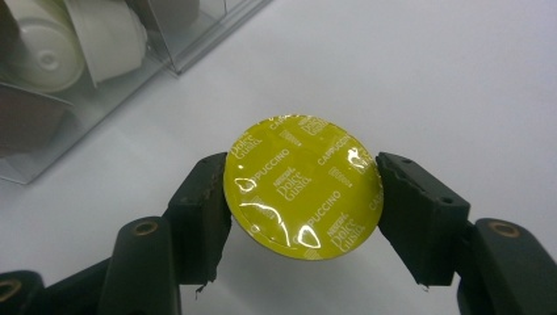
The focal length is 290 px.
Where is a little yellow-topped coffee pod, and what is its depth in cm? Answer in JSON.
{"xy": [302, 188], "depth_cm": 8.8}
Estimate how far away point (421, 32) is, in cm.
21.6
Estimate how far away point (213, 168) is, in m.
0.087
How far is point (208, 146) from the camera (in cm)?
16.9
